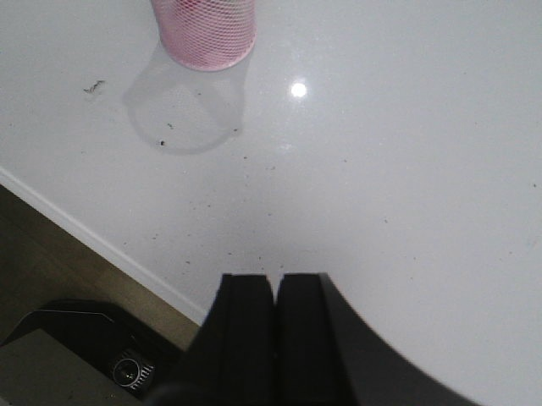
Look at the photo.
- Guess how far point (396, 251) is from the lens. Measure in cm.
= 30.8
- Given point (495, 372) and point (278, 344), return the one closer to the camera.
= point (278, 344)
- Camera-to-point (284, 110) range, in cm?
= 34.2
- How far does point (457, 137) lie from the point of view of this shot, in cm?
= 34.1
